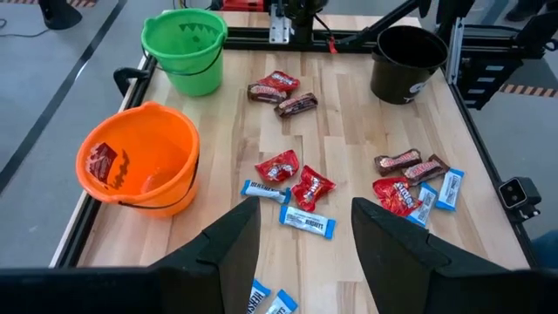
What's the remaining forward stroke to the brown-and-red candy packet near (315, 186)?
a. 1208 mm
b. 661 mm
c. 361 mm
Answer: c
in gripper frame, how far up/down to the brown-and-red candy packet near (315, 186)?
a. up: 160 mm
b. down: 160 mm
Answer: b
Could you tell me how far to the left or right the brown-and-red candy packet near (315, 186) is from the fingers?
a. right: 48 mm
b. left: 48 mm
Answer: a
